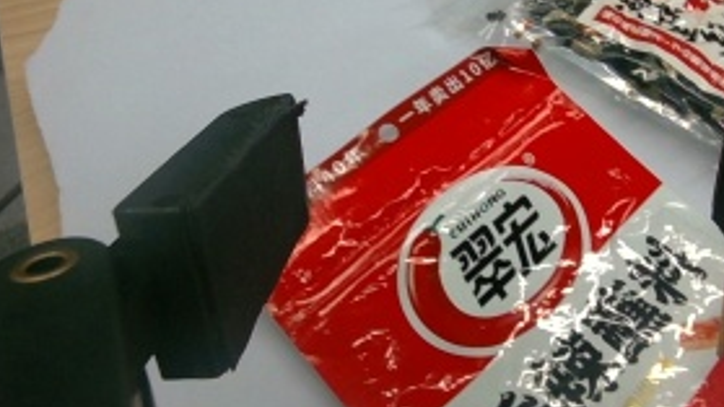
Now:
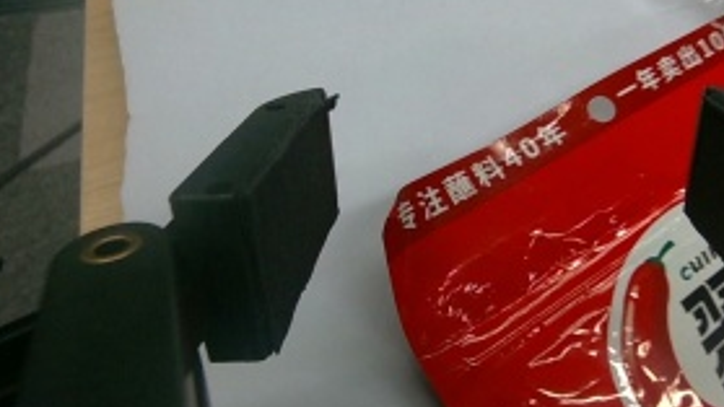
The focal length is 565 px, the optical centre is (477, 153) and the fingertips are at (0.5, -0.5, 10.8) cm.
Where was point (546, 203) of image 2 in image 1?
[350, 203]
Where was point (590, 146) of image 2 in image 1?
[381, 159]
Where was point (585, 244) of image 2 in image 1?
[381, 226]
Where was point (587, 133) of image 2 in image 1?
[379, 151]
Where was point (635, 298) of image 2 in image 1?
[416, 254]
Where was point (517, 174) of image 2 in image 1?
[331, 187]
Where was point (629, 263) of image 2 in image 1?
[412, 232]
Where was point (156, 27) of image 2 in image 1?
[70, 117]
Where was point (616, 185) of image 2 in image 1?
[400, 183]
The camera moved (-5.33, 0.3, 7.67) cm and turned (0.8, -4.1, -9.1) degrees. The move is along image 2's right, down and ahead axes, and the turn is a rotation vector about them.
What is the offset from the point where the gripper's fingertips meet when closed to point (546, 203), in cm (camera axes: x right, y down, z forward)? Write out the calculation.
In image 1: (350, 203)
Lens distortion: small
With the camera's turn undone = (350, 203) rotated by (-0.8, 4.1, 9.1) degrees = (385, 193)
Parallax in x = 385 − 546 = -161 px
Pixels from centre = 385 − 477 = -92 px
Depth = (focal length × move right − pixels from centre × move ahead) ÷ parallax = (565 × (-5.33) − (-92) × 7.67) ÷ (-161) = (-3011.45 − (-705.64)) ÷ (-161) = -2305.81 ÷ (-161) = 14.3 cm
Right of the camera = (x − centre x) × depth ÷ focal length = (546 − 477) × 14.3 ÷ 565 = 1.7 cm
Down from the camera = (y − centre y) × depth ÷ focal length = (203 − 153) × 14.3 ÷ 565 = 1.3 cm
Offset = (right, down, depth) − fingertips = (1.7, 1.3, 14.3) − (0.5, -0.5, 10.8) = (1.2, 1.8, 3.5) cm
Would closing now pinch that exact spot? no
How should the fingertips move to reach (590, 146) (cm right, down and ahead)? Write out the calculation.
In image 1: (381, 159)
Lens distortion: small
With the camera's turn undone = (381, 159) rotated by (-0.8, 4.1, 9.1) degrees = (422, 155)
Parallax in x = 422 − 590 = -168 px
Pixels from centre = 422 − 477 = -55 px
Depth = (focal length × move right − pixels from centre × move ahead) ÷ parallax = (565 × (-5.33) − (-55) × 7.67) ÷ (-168) = (-3011.45 − (-421.85)) ÷ (-168) = -2589.6 ÷ (-168) = 15.4 cm
Right of the camera = (x − centre x) × depth ÷ focal length = (590 − 477) × 15.4 ÷ 565 = 3.1 cm
Down from the camera = (y − centre y) × depth ÷ focal length = (146 − 153) × 15.4 ÷ 565 = -0.2 cm
Offset = (right, down, depth) − fingertips = (3.1, -0.2, 15.4) − (0.5, -0.5, 10.8) = (2.6, 0.3, 4.6) cm
Would closing now pinch that exact spot? no
